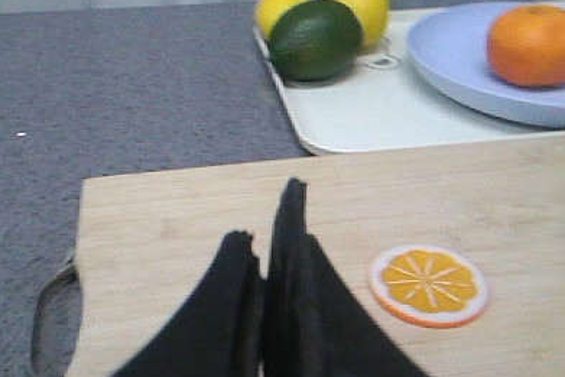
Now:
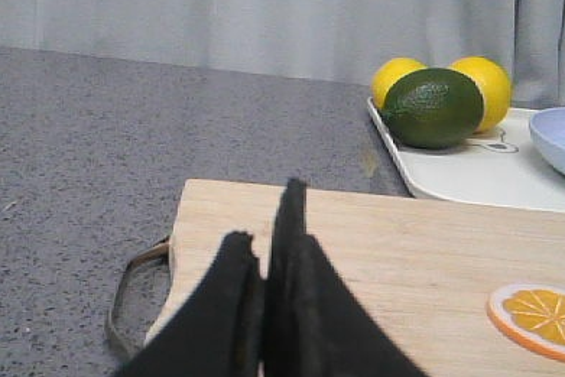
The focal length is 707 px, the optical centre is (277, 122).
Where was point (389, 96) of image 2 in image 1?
[272, 35]
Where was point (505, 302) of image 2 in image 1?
[382, 273]
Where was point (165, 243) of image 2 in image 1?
[72, 263]
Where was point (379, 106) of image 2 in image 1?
[265, 39]
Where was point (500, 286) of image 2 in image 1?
[380, 253]
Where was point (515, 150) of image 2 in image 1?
[398, 65]
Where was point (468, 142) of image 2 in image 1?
[354, 62]
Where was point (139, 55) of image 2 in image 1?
[17, 6]
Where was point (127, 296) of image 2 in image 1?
[44, 327]
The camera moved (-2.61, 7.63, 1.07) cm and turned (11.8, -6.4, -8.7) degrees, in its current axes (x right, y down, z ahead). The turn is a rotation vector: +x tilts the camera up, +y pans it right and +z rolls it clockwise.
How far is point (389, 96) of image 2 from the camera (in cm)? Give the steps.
In image 1: (272, 35)
Lens distortion: small
With the camera's turn undone = (272, 35) rotated by (-11.8, 6.4, 8.7) degrees = (353, 187)
Disparity in y = 187 - 96 = 91 px
Pixels from centre = 187 - 122 = 65 px
Depth = (focal length * move down - pixels from centre * move ahead) / disparity = (707 * 7.63 - 65 * 1.07) / 91 = (5394.41 - 69.55) / 91 = 5324.86 / 91 = 58.5 cm
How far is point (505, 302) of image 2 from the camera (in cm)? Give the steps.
In image 1: (382, 273)
Lens distortion: small
With the camera's turn undone = (382, 273) rotated by (-11.8, 6.4, 8.7) degrees = (437, 462)
Disparity in y = 462 - 302 = 160 px
Pixels from centre = 462 - 122 = 340 px
Depth = (focal length * move down - pixels from centre * move ahead) / disparity = (707 * 7.63 - 340 * 1.07) / 160 = (5394.41 - 363.8) / 160 = 5030.61 / 160 = 31.4 cm
